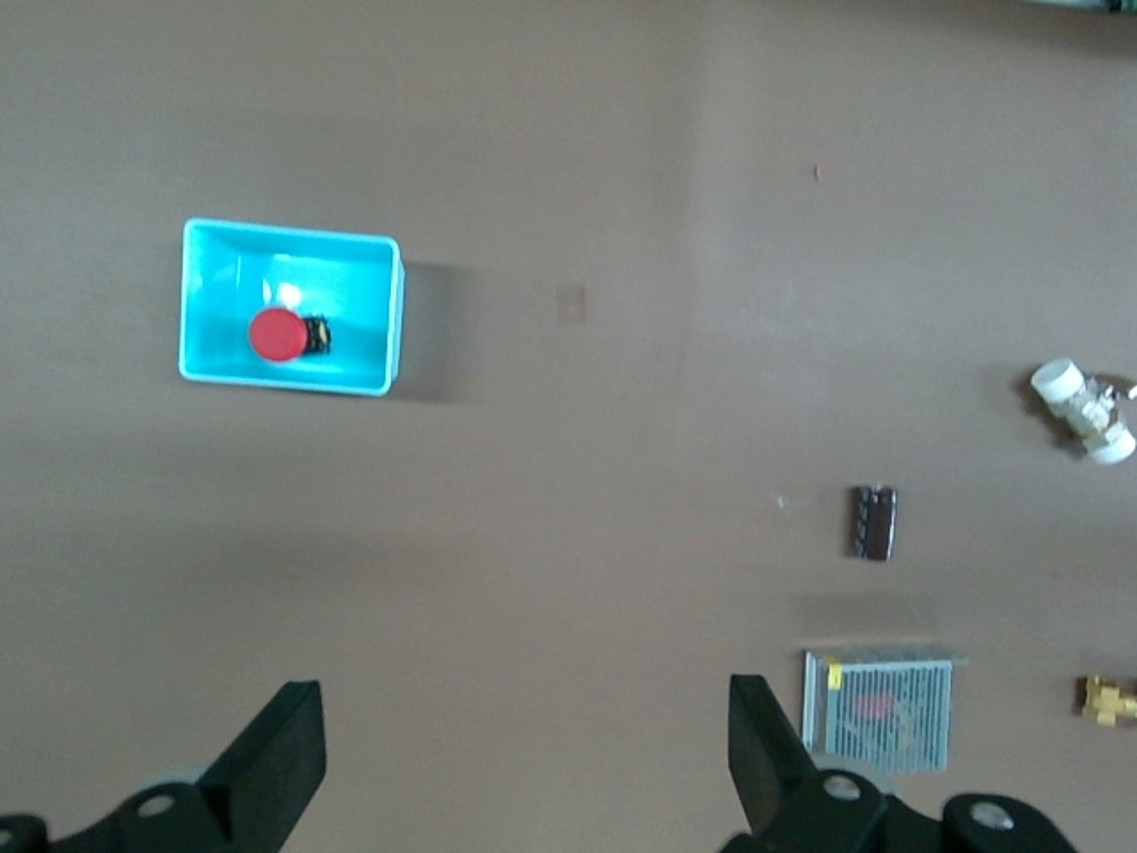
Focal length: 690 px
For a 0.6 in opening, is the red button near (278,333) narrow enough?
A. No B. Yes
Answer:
A
